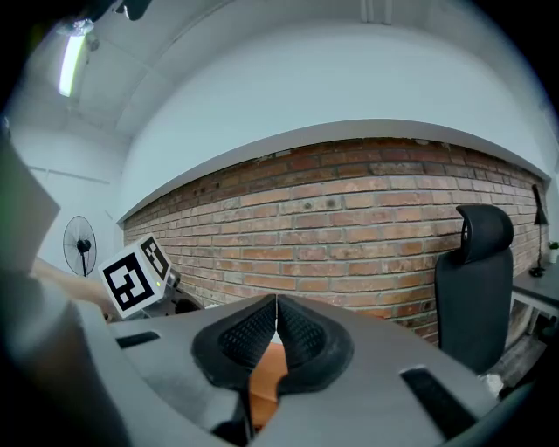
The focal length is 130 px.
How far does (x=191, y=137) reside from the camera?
537 mm

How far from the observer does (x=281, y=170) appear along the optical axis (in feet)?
1.67

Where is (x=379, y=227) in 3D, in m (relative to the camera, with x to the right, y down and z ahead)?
(0.331, 0.008, 0.381)

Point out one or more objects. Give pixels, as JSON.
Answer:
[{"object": "ceiling strip light", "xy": [71, 61]}]

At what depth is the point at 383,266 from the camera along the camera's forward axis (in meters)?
0.37

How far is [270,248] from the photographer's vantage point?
19.90 inches

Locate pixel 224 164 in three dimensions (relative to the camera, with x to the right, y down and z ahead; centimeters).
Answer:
(-24.5, -26.8, 52.9)

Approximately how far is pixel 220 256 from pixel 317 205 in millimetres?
487

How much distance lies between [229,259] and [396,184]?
733mm

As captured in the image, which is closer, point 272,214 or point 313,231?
point 313,231

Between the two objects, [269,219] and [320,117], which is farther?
[269,219]

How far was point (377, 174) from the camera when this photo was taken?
38.8 centimetres

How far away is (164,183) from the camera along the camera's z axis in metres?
0.60

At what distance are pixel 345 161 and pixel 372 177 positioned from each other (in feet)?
0.38

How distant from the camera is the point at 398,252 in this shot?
13.81 inches

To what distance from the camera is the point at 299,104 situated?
0.35 metres

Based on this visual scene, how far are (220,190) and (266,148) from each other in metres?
0.32

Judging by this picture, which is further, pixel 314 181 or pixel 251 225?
pixel 251 225
